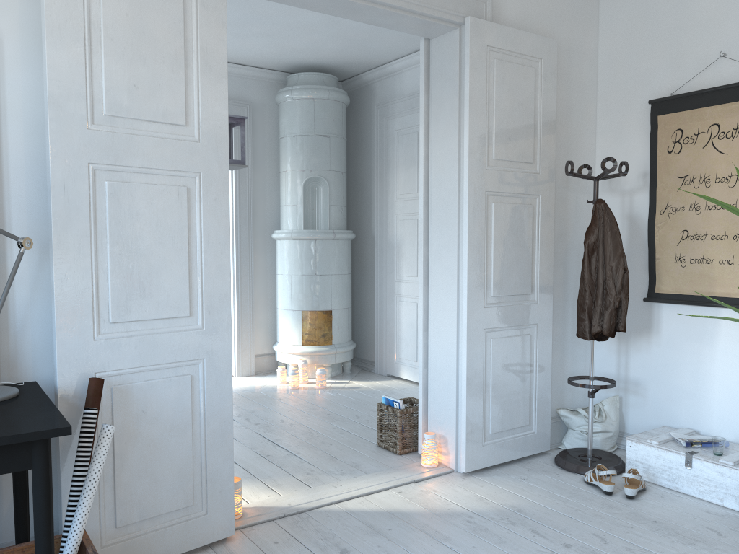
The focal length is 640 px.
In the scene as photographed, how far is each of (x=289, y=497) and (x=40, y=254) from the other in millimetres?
1580

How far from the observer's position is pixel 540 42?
3482 mm

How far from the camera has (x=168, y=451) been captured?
2.41 m

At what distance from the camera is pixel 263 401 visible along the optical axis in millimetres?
4962

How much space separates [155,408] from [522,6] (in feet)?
9.22

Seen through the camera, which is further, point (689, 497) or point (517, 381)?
point (517, 381)

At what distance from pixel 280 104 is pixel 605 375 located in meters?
3.65

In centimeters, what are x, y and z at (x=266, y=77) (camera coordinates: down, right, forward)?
(-194, -94, 587)

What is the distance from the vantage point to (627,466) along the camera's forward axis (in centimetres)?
337

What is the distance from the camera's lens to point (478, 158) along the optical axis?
327 centimetres

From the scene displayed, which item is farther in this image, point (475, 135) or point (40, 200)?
point (475, 135)

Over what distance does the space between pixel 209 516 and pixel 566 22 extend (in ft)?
10.7

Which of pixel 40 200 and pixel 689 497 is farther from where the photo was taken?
pixel 689 497

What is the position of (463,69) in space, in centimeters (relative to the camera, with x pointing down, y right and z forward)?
(-112, 48, 327)

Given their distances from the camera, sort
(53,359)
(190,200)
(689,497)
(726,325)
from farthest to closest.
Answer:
1. (726,325)
2. (689,497)
3. (190,200)
4. (53,359)

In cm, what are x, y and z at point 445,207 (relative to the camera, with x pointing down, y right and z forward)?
(-43, 40, 340)

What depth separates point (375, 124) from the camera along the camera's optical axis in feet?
19.3

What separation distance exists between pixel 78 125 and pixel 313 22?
289cm

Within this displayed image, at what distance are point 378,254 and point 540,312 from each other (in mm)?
2538

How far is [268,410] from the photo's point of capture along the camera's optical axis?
4.70m

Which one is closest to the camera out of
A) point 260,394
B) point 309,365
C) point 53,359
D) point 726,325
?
point 53,359

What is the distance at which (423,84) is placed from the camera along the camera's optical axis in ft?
11.5

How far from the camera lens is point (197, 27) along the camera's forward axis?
2.41m
